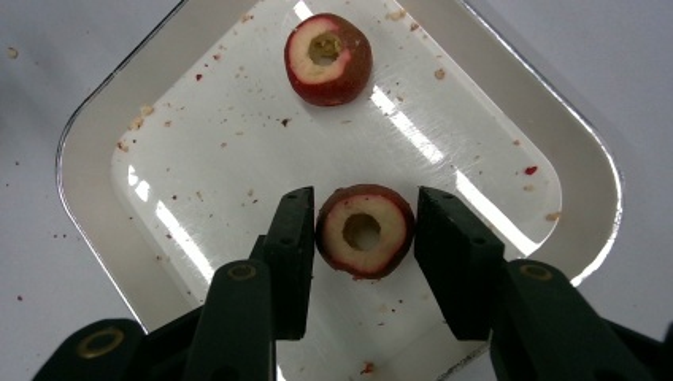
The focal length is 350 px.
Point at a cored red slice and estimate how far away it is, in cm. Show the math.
Location: (365, 230)
Opposite edges: (316, 231), (413, 231)
Span in pixels = 413 - 316 = 97 px
Physical span: about 2.4 cm
Distance = focal length * physical span / span in pixels = 350 * 2.4 / 97 = 8.7 cm
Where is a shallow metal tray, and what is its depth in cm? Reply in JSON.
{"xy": [96, 150], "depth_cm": 13.7}
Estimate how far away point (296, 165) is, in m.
0.128
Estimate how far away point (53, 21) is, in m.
0.157
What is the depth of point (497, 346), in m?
0.066
